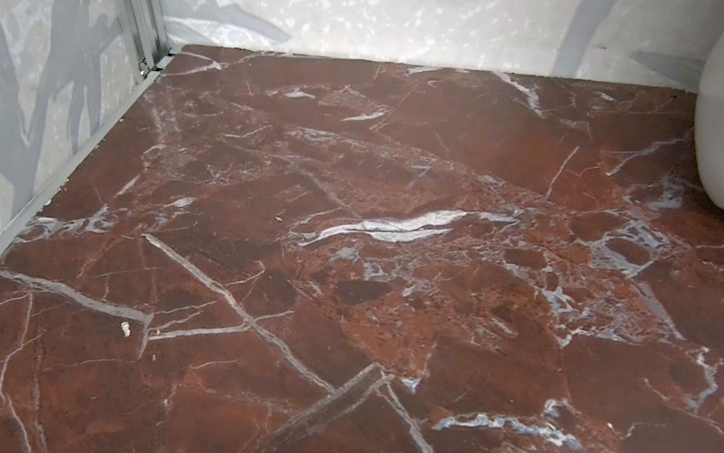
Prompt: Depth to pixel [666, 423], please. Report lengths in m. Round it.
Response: roughly 0.20 m

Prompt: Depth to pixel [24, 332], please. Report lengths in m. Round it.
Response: roughly 0.18 m

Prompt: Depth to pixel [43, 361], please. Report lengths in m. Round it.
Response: roughly 0.17 m

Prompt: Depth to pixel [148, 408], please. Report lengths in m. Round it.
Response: roughly 0.17 m

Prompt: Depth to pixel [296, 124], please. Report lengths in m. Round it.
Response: roughly 0.32 m

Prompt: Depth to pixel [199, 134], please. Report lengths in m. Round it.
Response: roughly 0.31 m

